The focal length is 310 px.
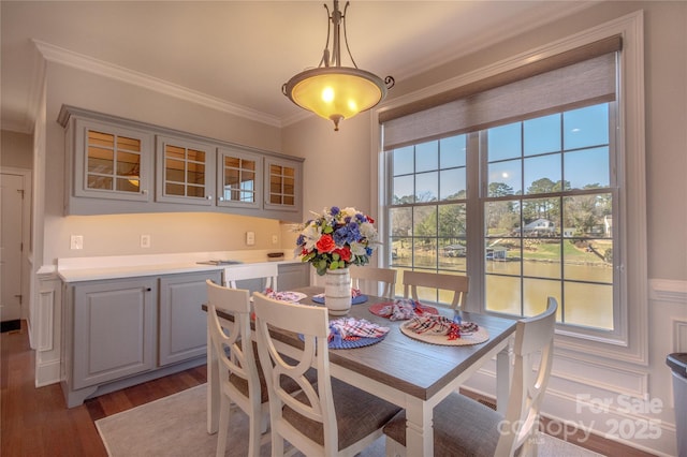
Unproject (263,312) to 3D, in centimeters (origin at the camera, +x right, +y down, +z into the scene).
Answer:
(-30, 32, 119)

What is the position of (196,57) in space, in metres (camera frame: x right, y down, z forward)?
(-1.23, -1.43, 2.63)

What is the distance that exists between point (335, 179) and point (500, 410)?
2559mm

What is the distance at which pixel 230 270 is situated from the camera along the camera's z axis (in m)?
2.15

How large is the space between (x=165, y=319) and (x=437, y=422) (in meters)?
2.26

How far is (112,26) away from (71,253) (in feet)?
5.85

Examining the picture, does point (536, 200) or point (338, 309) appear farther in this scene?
point (536, 200)

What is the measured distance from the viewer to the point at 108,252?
2.76 metres

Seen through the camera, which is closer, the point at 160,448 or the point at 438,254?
the point at 160,448

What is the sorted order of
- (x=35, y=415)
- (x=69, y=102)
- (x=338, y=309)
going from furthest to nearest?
1. (x=69, y=102)
2. (x=35, y=415)
3. (x=338, y=309)

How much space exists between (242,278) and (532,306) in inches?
81.5

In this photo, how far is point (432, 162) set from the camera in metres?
2.79

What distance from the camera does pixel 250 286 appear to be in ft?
10.3

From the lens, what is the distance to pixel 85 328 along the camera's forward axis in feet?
7.19

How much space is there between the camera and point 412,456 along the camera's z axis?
3.27ft

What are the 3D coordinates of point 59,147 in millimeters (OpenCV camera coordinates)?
(-2323, -663, 2570)

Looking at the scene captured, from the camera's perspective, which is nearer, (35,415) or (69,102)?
(35,415)

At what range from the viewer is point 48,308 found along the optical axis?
253 cm

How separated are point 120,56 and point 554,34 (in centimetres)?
330

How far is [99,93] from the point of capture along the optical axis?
8.95 feet

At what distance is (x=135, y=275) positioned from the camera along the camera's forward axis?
7.85ft

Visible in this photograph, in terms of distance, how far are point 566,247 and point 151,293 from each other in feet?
10.0

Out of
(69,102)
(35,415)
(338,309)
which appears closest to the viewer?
(338,309)
